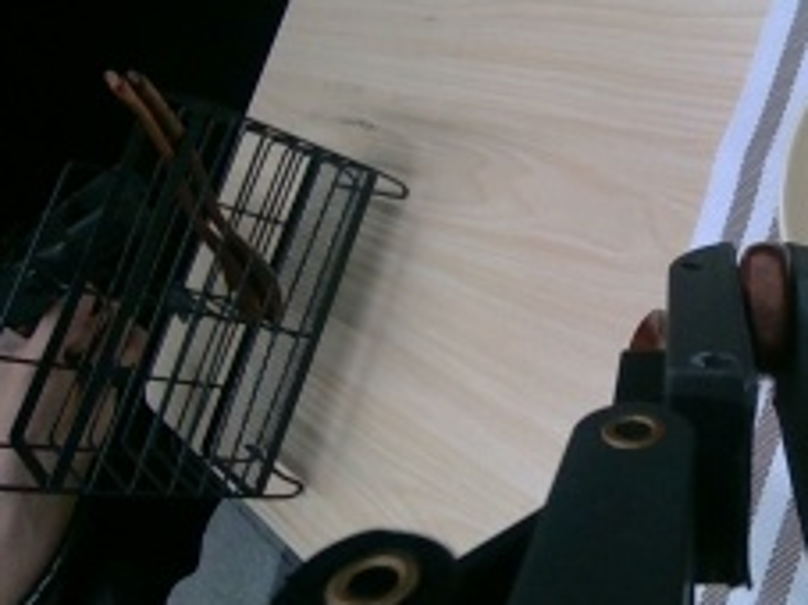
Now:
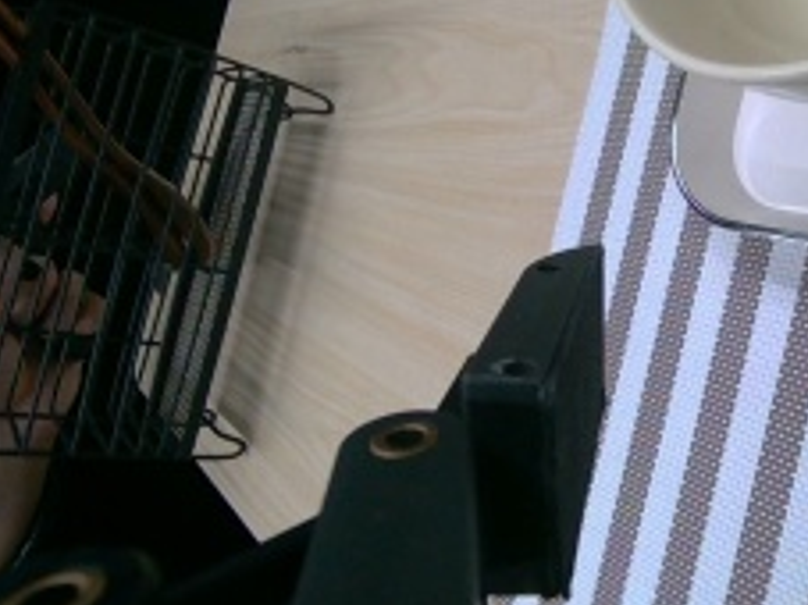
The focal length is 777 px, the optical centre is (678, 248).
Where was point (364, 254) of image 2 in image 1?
[446, 337]
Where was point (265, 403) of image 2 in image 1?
[325, 451]
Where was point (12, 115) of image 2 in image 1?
[158, 199]
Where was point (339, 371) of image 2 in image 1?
[416, 437]
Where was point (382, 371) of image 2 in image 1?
[466, 445]
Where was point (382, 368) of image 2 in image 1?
[466, 442]
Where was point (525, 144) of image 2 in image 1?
[622, 281]
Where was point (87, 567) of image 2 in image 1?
on the gripper
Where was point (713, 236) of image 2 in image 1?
hidden
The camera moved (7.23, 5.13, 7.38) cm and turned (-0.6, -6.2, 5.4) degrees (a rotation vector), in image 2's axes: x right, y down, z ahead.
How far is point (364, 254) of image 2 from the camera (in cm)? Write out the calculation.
Match in image 1: (446, 337)
Lens distortion: small
Without the rotation = (446, 337) rotated by (0.6, 6.2, -5.4) degrees = (544, 344)
Parallax in x = 544 − 364 = 180 px
Pixels from centre = 544 − 678 = -134 px
Depth = (focal length × move right − pixels from centre × move ahead) / parallax = (777 × 7.23 − (-134) × 7.38) / 180 = (5617.71 − (-988.92)) / 180 = 6606.63 / 180 = 36.7 cm
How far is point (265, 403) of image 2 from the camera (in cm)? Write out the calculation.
Match in image 1: (325, 451)
Lens distortion: small
Without the rotation = (325, 451) rotated by (0.6, 6.2, -5.4) degrees = (442, 461)
Parallax in x = 442 − 265 = 177 px
Pixels from centre = 442 − 678 = -236 px
Depth = (focal length × move right − pixels from centre × move ahead) / parallax = (777 × 7.23 − (-236) × 7.38) / 177 = (5617.71 − (-1741.68)) / 177 = 7359.39 / 177 = 41.6 cm
